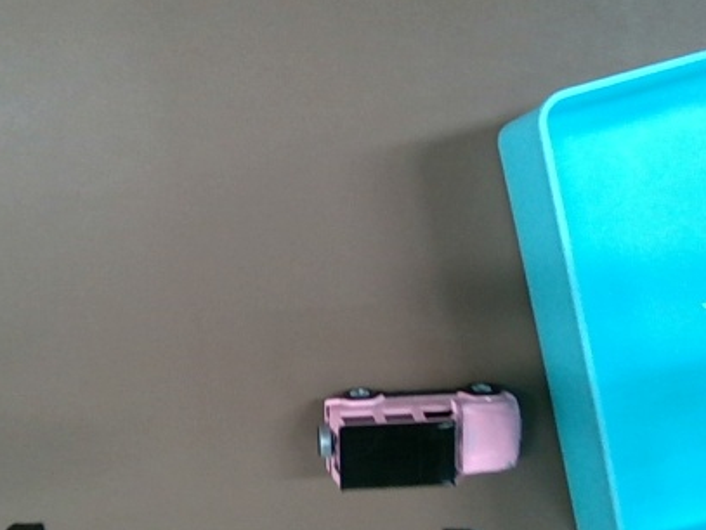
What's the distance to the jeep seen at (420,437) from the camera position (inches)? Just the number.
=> 15.8
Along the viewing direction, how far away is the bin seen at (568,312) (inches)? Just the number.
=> 14.5
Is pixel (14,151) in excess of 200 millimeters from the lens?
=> yep
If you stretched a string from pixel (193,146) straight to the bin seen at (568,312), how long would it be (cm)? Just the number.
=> 24.0
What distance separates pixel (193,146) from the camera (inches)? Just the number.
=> 16.3
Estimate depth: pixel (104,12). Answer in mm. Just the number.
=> 399
